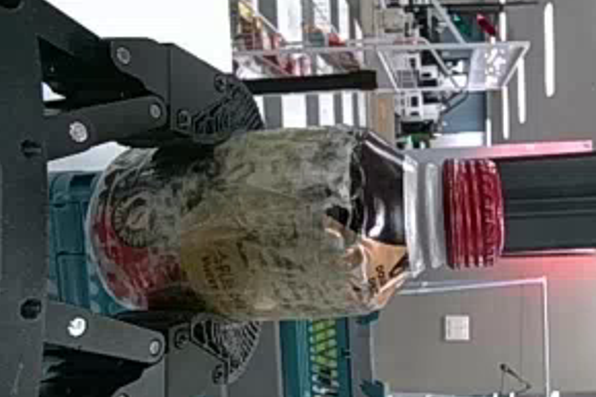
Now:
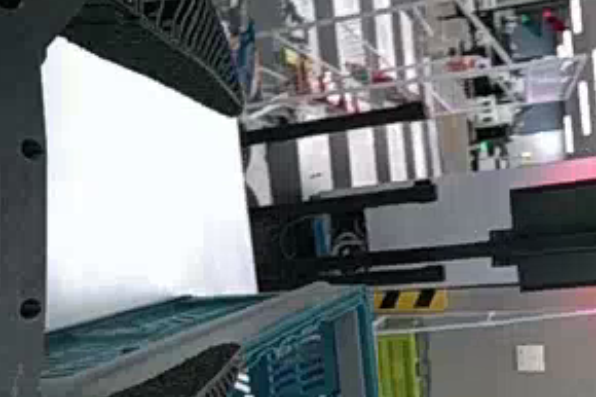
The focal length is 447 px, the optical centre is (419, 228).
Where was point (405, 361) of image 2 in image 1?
hidden
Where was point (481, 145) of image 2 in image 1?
[408, 138]
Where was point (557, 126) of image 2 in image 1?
[479, 128]
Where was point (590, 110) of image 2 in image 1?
[510, 114]
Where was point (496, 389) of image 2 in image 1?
[423, 357]
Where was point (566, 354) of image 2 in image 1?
[489, 324]
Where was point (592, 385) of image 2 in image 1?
[511, 352]
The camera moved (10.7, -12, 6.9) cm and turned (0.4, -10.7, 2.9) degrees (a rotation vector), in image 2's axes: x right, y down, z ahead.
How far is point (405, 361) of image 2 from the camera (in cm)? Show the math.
Match in image 1: hidden, so can't triangulate
Estimated depth ≈ 195.8 cm
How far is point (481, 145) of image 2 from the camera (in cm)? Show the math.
Match in image 1: (408, 138)
Lens distortion: small
Without the rotation = (408, 138) rotated by (-0.4, 10.7, -2.9) degrees = (487, 139)
Disparity in x = 487 - 481 = 6 px, too small to triangulate
Estimated depth ≈ 842.4 cm
